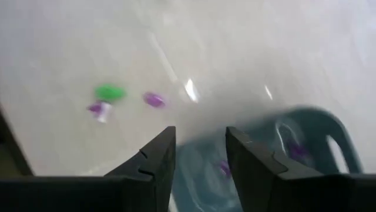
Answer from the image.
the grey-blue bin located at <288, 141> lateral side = right
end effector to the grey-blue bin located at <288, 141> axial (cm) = 7.2
